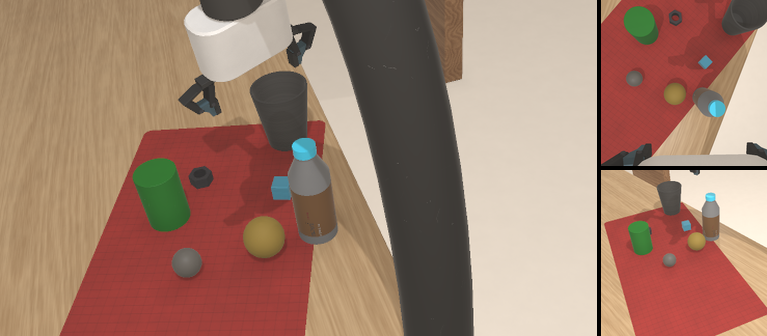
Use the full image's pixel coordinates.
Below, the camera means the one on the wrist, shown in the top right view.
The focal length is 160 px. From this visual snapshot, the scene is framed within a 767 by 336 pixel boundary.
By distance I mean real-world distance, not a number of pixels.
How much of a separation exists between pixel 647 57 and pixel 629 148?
249 millimetres

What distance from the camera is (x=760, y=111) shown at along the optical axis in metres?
1.33

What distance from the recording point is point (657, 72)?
42.9 cm

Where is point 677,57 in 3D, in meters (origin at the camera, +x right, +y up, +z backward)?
(-0.018, 0.070, -0.430)

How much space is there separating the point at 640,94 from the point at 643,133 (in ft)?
0.35

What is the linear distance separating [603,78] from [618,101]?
0.226ft

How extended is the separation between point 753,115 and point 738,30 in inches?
45.52

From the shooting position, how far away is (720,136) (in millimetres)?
1321

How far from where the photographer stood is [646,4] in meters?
0.42

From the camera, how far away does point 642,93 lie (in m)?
0.43

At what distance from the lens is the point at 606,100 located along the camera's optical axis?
1.390 feet

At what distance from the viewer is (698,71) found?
0.44 metres

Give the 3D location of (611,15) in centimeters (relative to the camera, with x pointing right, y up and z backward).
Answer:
(-18.6, 17.2, -41.3)

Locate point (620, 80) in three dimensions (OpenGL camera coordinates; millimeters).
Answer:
(-166, 7, -423)

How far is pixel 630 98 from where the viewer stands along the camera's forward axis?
1.403 ft

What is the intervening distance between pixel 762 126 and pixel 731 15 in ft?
4.20

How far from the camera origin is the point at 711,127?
1.470ft
